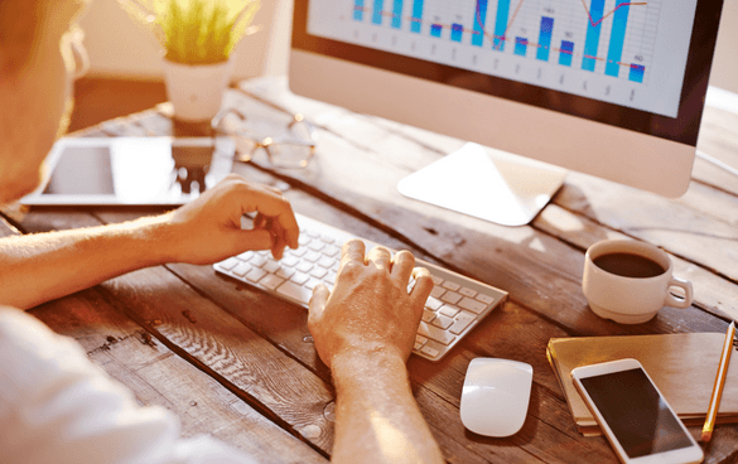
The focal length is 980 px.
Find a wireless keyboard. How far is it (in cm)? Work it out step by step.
Position in the image: (324, 265)
Endpoints: (213, 265), (488, 313)
Span in pixels = sqrt((488 - 213)^2 + (313 - 265)^2) = 279 px
Actual span: about 25.5 cm
Distance = focal length * actual span / span in pixels = 980 * 25.5 / 279 = 89.6 cm
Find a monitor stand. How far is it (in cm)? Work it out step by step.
Position in the image: (486, 184)
Endpoints: (400, 180), (558, 188)
Span in pixels = sqrt((558 - 400)^2 + (188 - 180)^2) = 158 px
Actual span: about 17.2 cm
Distance = focal length * actual span / span in pixels = 980 * 17.2 / 158 = 106.7 cm
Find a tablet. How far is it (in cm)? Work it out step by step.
Position in the image: (131, 172)
Endpoints: (20, 202), (232, 162)
Span in pixels = sqrt((232 - 20)^2 + (202 - 162)^2) = 216 px
Actual span: about 23.6 cm
Distance = focal length * actual span / span in pixels = 980 * 23.6 / 216 = 107.1 cm
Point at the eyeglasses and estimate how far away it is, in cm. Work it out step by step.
Position in the image: (273, 145)
Endpoints: (212, 126), (314, 150)
Span in pixels = sqrt((314 - 212)^2 + (150 - 126)^2) = 105 px
Actual span: about 12.5 cm
Distance = focal length * actual span / span in pixels = 980 * 12.5 / 105 = 116.7 cm
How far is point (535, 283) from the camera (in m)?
0.926
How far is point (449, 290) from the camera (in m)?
0.882
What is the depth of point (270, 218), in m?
0.941
